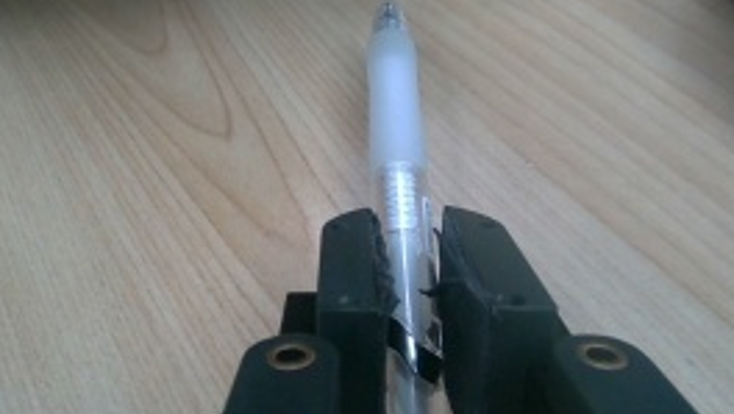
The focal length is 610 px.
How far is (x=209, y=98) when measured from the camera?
0.519 feet

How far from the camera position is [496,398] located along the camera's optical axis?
0.244ft

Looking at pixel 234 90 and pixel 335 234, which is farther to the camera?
pixel 234 90

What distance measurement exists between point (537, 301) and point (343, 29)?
0.12 meters

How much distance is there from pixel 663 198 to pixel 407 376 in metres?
0.08

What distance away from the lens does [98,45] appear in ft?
0.57

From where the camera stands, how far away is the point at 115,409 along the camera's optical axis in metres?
0.11

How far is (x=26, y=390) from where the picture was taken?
116mm

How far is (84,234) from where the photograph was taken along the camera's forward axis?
0.14 metres

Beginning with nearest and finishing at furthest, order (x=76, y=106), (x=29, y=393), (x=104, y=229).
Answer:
(x=29, y=393) < (x=104, y=229) < (x=76, y=106)

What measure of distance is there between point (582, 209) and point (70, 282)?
112mm

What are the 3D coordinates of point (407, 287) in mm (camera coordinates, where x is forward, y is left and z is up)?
(94, -6, -13)

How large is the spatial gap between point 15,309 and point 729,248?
15.1 centimetres

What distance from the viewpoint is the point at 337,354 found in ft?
0.23

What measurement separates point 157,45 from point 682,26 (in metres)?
0.14

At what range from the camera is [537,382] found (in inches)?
2.85

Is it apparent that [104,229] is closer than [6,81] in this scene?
Yes

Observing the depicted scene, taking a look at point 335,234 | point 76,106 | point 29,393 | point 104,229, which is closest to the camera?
point 335,234

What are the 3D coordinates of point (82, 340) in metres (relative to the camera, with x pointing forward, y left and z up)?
(0.121, 0.058, -0.027)

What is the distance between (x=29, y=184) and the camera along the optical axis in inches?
5.71

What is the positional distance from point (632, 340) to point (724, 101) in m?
0.07

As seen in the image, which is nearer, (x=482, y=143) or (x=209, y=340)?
(x=209, y=340)

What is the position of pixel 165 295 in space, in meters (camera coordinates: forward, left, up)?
(0.126, 0.043, -0.019)
